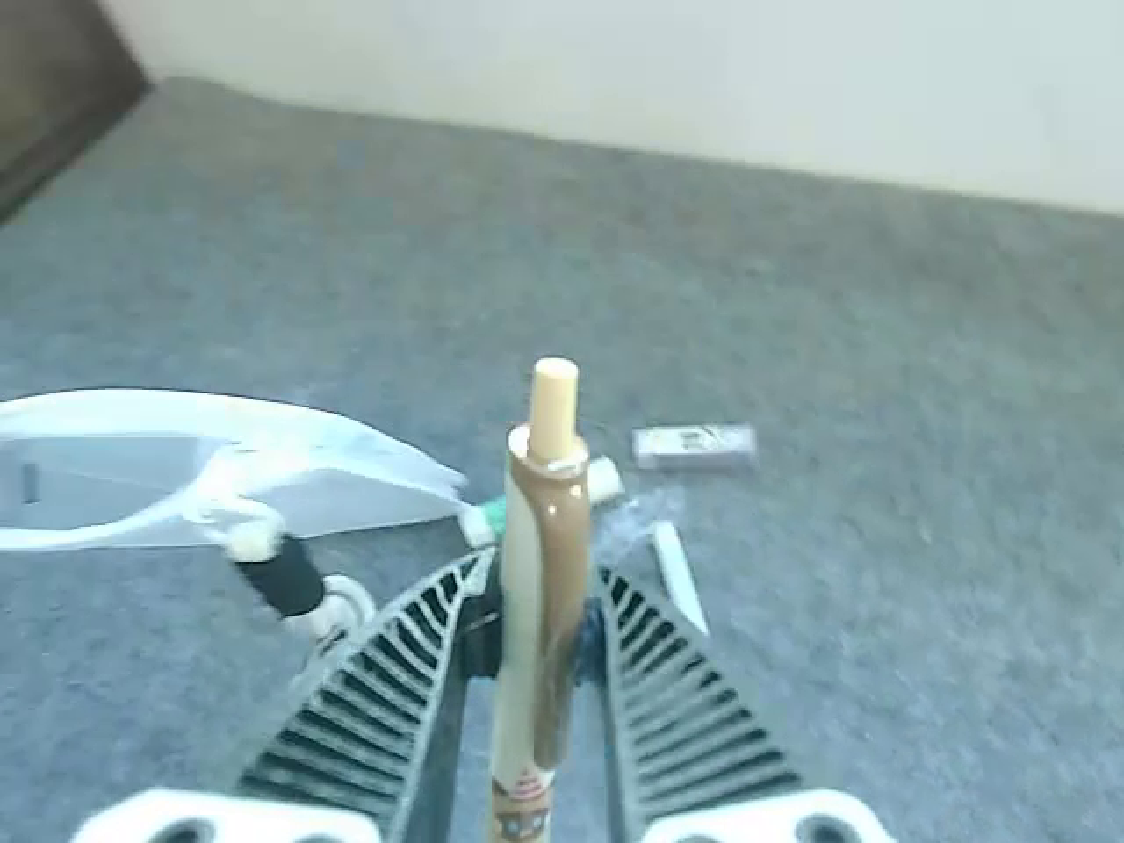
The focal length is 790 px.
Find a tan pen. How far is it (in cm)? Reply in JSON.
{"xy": [547, 529], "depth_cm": 11.0}
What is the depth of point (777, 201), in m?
0.488
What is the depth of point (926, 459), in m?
0.386
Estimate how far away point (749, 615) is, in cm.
35.8
